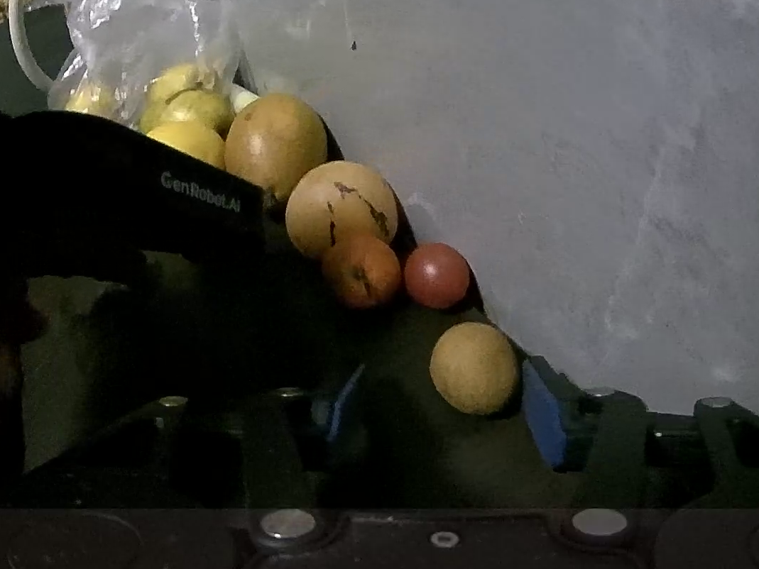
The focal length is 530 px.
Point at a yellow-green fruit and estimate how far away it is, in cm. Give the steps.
Pixel: (472, 357)
Endpoints: (473, 323), (473, 413)
Apparent span = 413 - 323 = 90 px
Actual span: about 2.8 cm
Depth = focal length * actual span / apparent span = 530 * 2.8 / 90 = 16.5 cm
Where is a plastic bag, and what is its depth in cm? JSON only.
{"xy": [145, 14], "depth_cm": 30.4}
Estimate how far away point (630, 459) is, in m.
0.07
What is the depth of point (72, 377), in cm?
18.9
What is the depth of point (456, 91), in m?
0.15
